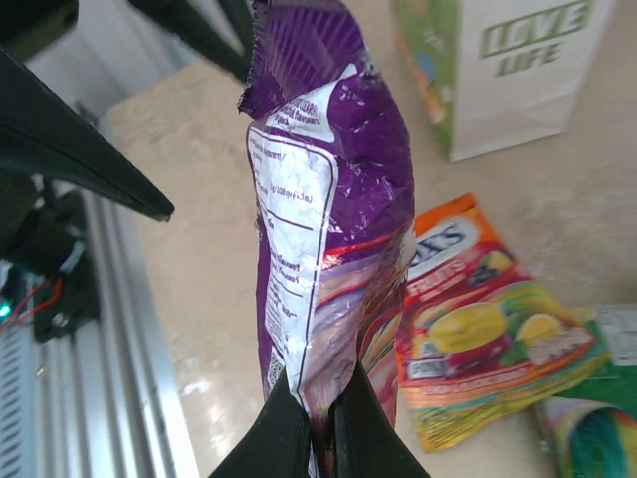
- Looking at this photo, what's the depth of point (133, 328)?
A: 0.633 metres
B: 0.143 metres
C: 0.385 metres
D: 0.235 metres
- C
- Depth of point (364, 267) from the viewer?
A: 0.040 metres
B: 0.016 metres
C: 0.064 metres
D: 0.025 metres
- C
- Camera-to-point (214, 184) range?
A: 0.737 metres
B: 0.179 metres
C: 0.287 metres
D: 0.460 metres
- D
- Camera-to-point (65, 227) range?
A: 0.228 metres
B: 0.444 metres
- B
